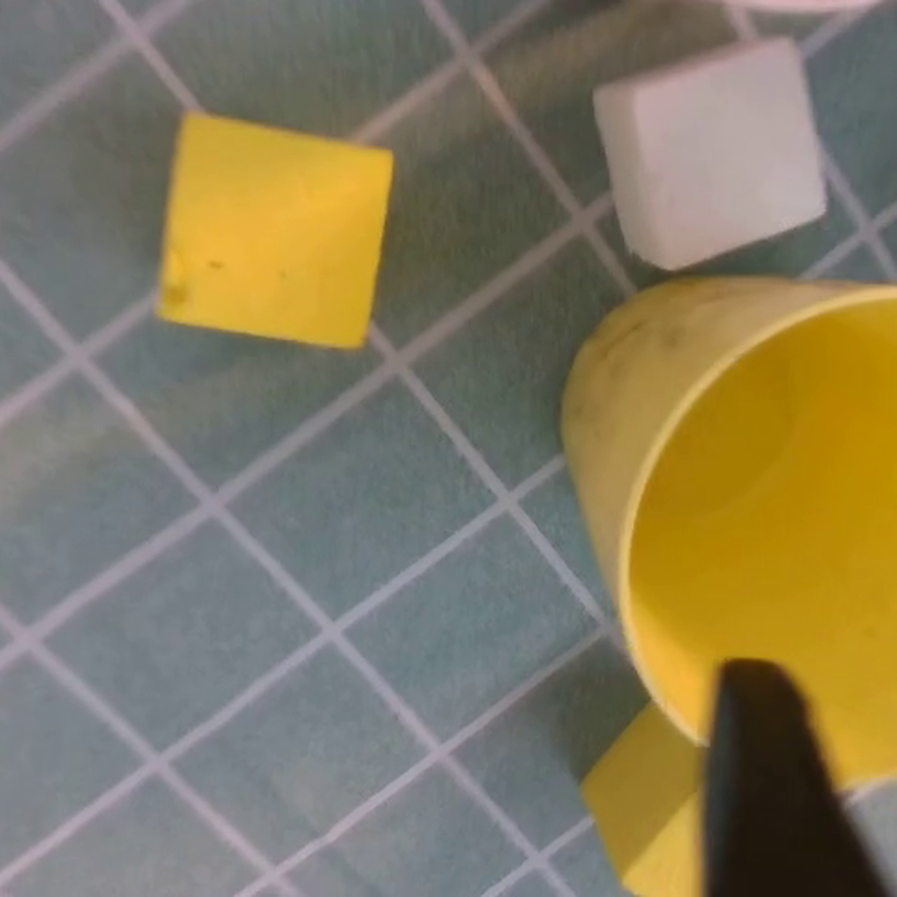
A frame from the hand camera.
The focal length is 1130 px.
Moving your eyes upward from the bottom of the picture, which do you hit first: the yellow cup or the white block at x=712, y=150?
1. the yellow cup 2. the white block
1
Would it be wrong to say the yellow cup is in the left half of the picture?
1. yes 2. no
1
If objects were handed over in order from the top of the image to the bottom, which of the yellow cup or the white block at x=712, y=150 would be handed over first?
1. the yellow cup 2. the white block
2
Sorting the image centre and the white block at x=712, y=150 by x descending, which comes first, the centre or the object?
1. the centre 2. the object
2
